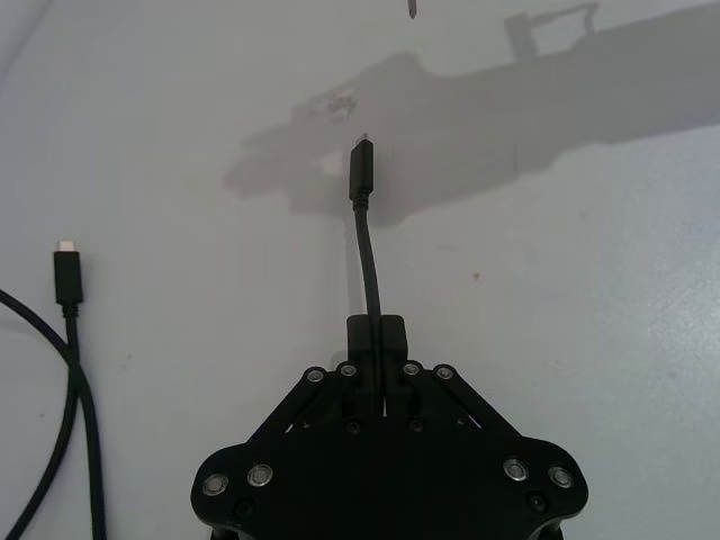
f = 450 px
**Question:** whether the point at (230, 231) is farther from the viewer than the point at (120, 474)
(Y/N)
**Answer:** Y

**Question:** what depth is the point at (674, 287) at
In millimetres, please. A rough figure will do.
**Answer:** The distance from the camera to the point at (674, 287) comes out to 177 mm.

**Question:** distance from camera to the point at (248, 519) in millimetres? A rough figure will do.
**Answer:** The point at (248, 519) sits 92 mm from the camera.

**Question:** camera to the point at (320, 304) longer than camera to the point at (149, 97)? (Y/N)
**Answer:** N

**Question:** Can you tell how far the point at (389, 185) is from the camera in millimetres? A rough figure will do.
**Answer:** Looking through the camera, the point at (389, 185) is about 223 mm away.

